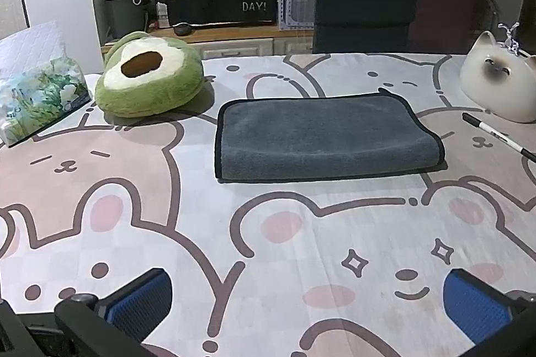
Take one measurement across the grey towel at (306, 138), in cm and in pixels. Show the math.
Physical size ≈ 29.4 cm
Edge pixels: (216, 144), (428, 130)
Apparent size = √((428 − 216)² + (144 − 130)²) = 212 px
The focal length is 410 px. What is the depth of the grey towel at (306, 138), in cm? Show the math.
Depth = focal length × physical size / apparent size = 410 × 29.4 / 212 = 56.9 cm
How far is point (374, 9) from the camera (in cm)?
135.0
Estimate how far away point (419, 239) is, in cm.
44.5
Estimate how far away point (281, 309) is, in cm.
37.2
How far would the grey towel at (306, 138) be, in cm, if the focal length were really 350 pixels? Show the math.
Depth = focal length × physical size / apparent size = 350 × 29.4 / 212 = 48.5 cm
